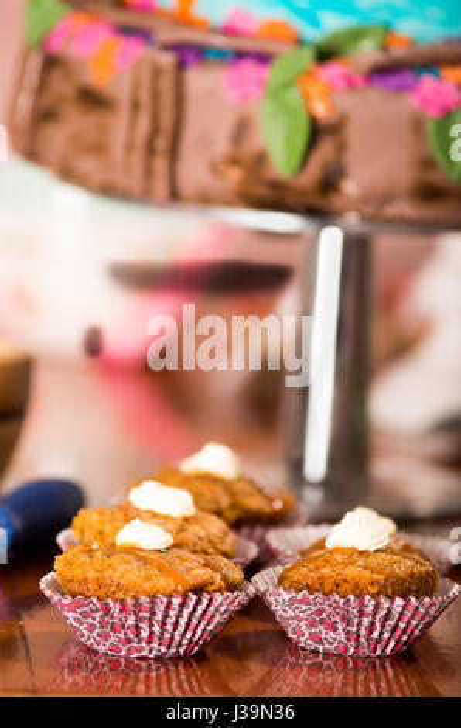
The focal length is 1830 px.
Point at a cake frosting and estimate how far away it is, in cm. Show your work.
Pixel: (361, 532)
Edges: (327, 538), (396, 527)
Apparent size = √((396 - 327)² + (538 - 527)²) = 70 px
True size ≈ 2.5 cm
Depth = focal length · true size / apparent size = 1830 · 2.5 / 70 = 65.4 cm
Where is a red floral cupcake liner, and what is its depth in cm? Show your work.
Pixel: (147, 620)
Edges: (62, 615), (242, 607)
Apparent size = √((242 - 62)² + (615 - 607)²) = 180 px
True size ≈ 6.0 cm
Depth = focal length · true size / apparent size = 1830 · 6.0 / 180 = 61.0 cm
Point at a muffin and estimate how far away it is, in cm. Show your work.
Pixel: (146, 594)
Edges: (40, 587), (248, 600)
Apparent size = √((248 - 40)² + (600 - 587)²) = 208 px
True size ≈ 7.0 cm
Depth = focal length · true size / apparent size = 1830 · 7.0 / 208 = 61.6 cm
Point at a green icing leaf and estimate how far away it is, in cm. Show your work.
Pixel: (286, 127)
Edges: (283, 87), (288, 175)
Apparent size = √((288 - 283)² + (175 - 87)²) = 88 px
True size ≈ 3.7 cm
Depth = focal length · true size / apparent size = 1830 · 3.7 / 88 = 76.9 cm
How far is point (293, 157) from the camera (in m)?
0.762
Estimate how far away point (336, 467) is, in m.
0.875
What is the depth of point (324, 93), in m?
0.766
